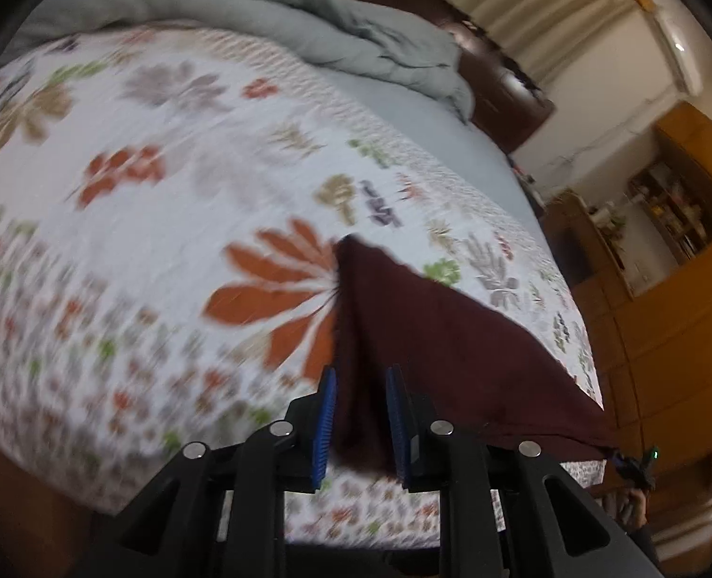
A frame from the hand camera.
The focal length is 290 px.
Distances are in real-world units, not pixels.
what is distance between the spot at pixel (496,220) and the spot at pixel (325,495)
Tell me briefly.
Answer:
Around 72.5 cm.
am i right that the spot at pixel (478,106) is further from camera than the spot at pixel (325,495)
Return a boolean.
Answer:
True
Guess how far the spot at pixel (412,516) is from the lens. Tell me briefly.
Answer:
I'd say 18.5 cm.
